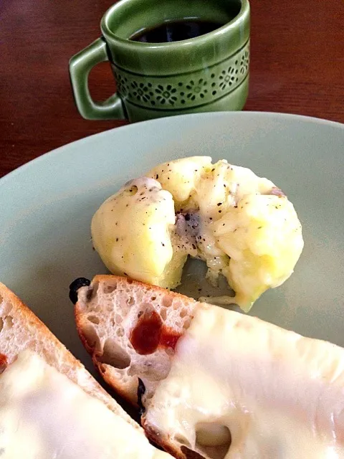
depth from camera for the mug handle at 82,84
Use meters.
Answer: About 0.408 meters.
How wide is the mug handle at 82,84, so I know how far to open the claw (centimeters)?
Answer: My estimate is 2.3 centimeters.
